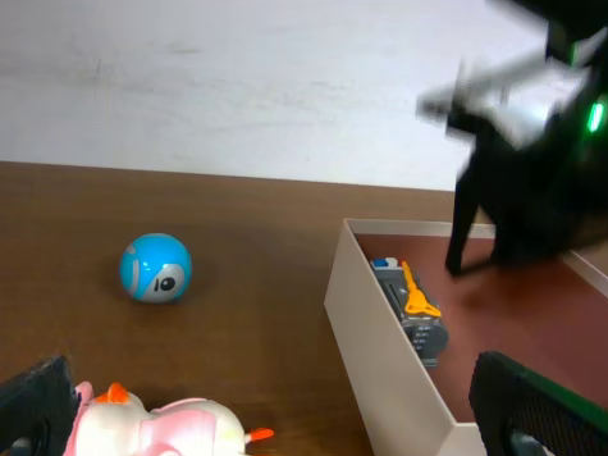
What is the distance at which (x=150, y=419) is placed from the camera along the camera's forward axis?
212mm

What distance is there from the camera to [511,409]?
83 millimetres

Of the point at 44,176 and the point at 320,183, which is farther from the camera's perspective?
the point at 320,183

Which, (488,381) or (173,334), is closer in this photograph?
(488,381)

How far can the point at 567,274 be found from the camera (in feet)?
1.216

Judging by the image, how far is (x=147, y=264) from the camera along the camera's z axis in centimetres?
32.3

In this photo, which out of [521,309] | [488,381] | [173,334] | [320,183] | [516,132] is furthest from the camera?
[320,183]

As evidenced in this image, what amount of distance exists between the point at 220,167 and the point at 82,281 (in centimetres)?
29.1

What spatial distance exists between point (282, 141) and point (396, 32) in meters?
0.208

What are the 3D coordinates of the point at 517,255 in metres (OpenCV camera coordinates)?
(0.123, 0.016, 0.246)

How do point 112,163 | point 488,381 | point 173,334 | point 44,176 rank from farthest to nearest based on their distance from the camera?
point 112,163 → point 44,176 → point 173,334 → point 488,381

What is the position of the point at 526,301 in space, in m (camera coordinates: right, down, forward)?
(0.212, 0.070, 0.408)

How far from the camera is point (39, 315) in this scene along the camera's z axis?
12.61 inches

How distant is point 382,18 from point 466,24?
119 mm

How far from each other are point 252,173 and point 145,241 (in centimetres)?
30.6

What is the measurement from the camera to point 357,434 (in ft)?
0.919

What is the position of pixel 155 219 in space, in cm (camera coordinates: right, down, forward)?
(-17.4, -1.0, 47.6)

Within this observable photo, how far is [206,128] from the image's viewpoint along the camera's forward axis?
57.5 centimetres

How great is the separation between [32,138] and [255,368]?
0.458 meters

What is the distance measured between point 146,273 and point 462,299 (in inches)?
11.61

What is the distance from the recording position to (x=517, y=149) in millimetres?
265

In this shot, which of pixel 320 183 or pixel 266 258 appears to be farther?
pixel 320 183

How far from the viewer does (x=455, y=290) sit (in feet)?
1.335
